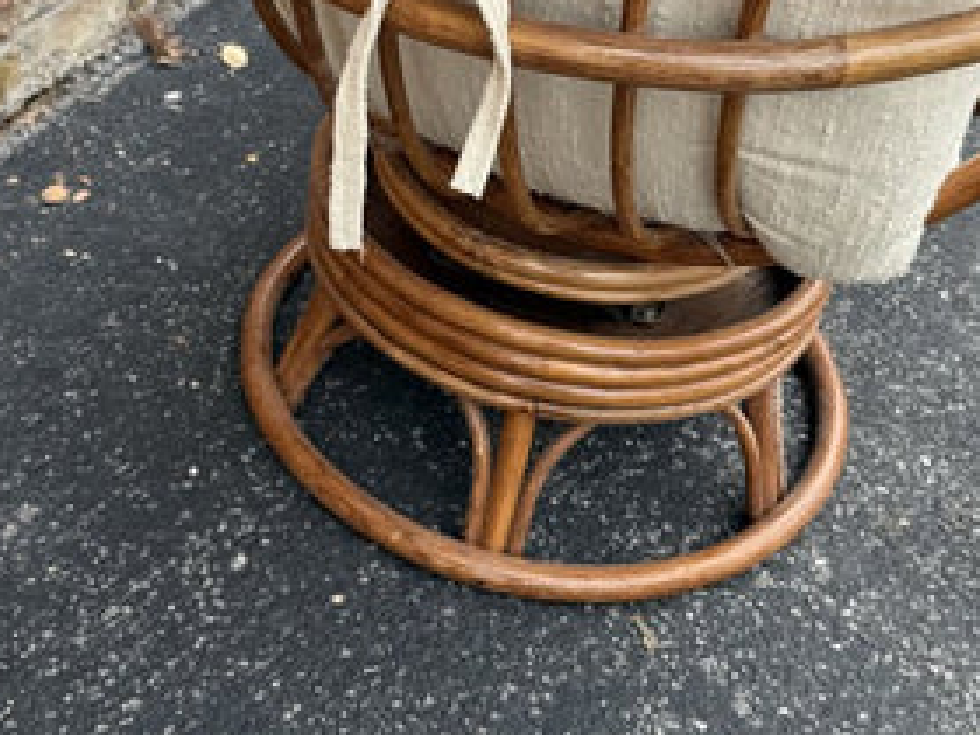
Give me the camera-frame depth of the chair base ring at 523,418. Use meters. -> I'd say 1.588 meters.
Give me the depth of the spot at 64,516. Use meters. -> I'd say 1.638 meters.
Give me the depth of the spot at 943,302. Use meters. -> I'd say 2.066 meters.
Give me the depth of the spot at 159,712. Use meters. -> I'd say 1.495 meters.
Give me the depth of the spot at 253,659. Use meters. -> I'd say 1.542 meters.
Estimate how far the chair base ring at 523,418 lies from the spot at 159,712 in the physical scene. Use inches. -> I'd say 13.7 inches.
